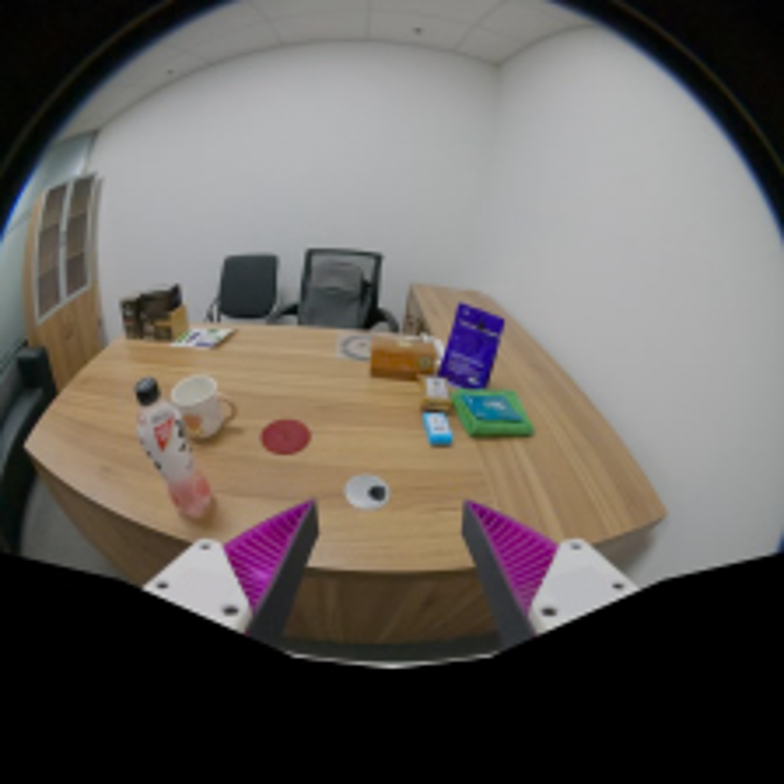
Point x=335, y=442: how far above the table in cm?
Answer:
0.0
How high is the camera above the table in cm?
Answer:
37.4
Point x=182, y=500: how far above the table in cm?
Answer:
4.9
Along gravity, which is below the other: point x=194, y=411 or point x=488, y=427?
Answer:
point x=488, y=427
